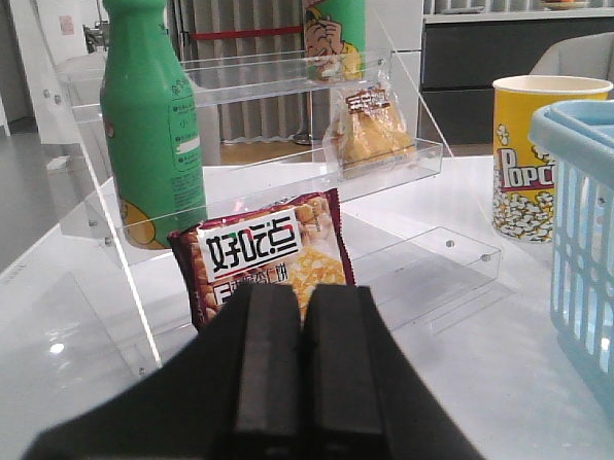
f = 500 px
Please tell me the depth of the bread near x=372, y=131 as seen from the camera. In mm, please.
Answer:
491 mm or so.
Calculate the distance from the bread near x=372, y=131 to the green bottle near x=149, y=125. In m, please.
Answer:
Estimated: 0.226 m.
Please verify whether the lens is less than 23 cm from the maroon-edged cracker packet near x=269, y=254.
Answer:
no
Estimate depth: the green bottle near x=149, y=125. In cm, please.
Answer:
About 34.6 cm.
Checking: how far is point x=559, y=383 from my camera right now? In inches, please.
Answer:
15.1 in or so.
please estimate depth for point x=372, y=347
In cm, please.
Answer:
It's roughly 9.1 cm from the lens.
